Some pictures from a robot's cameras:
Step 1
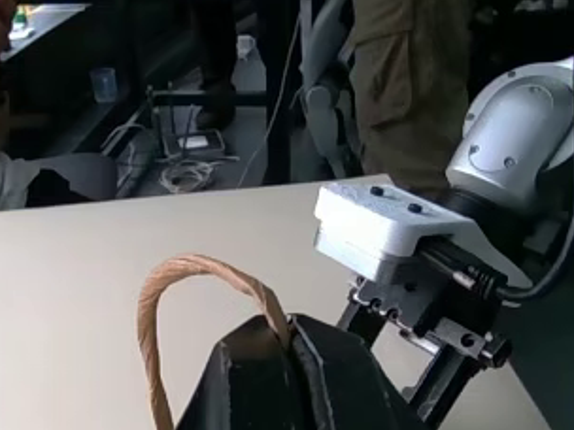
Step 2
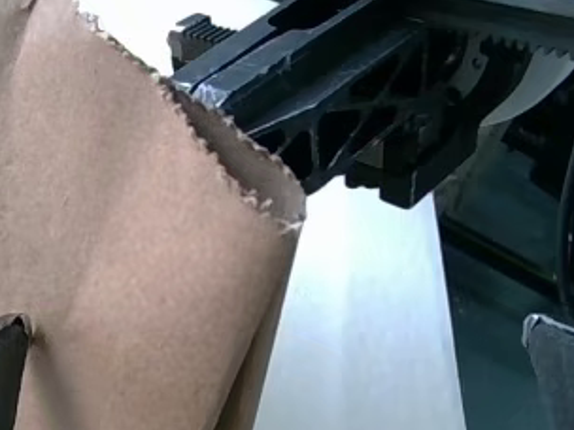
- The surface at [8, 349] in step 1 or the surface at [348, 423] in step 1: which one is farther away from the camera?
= surface at [8, 349] in step 1
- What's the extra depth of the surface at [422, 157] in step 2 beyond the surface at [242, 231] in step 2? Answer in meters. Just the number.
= 0.07
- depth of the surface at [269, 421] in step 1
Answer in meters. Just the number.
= 0.07
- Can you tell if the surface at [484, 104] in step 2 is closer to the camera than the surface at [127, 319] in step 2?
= Nope
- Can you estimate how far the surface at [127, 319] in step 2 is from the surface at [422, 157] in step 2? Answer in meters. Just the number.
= 0.08
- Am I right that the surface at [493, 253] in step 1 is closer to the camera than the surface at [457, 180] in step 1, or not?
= Yep
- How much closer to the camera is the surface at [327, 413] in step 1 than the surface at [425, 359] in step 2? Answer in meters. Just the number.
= 0.22
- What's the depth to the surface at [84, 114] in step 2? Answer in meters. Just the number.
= 0.10
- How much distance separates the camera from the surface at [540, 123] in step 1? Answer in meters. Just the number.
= 0.32
